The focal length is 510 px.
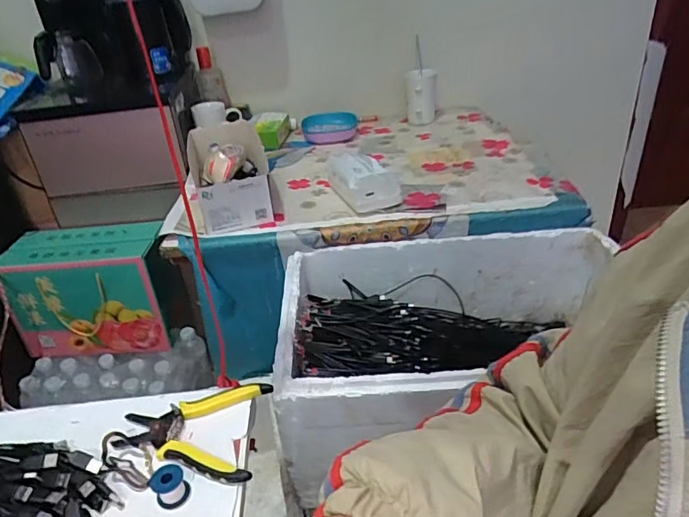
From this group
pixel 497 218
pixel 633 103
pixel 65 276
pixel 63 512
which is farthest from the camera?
pixel 633 103

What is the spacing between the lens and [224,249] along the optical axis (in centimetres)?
85.1

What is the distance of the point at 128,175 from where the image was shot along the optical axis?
103.6cm

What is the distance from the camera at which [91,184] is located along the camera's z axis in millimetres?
1045

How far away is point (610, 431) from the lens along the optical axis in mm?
247

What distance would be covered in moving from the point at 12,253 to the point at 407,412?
85.1 centimetres

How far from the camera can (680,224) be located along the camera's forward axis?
0.26 meters

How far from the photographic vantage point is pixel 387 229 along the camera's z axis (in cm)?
85.6

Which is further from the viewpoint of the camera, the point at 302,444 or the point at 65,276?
the point at 65,276

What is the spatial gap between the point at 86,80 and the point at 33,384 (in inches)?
25.90

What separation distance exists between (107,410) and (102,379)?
1.692 feet

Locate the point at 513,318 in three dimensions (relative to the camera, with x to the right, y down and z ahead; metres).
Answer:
(0.301, 0.108, 0.936)

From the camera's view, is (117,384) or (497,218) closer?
(497,218)

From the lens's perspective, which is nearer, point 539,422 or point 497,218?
point 539,422

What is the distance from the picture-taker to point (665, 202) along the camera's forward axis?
1.84 meters

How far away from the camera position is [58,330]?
1.03 meters

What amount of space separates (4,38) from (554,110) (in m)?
1.36

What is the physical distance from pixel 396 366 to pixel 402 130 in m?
0.76

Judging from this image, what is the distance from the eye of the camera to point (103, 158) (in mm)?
1000

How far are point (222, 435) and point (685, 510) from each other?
42.8cm

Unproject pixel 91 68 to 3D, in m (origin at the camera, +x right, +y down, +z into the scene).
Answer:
(-0.547, -0.411, 1.073)

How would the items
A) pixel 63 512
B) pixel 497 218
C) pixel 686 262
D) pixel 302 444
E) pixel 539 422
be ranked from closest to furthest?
pixel 686 262, pixel 539 422, pixel 63 512, pixel 302 444, pixel 497 218

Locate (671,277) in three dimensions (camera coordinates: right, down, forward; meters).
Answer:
(0.154, 0.009, 0.252)
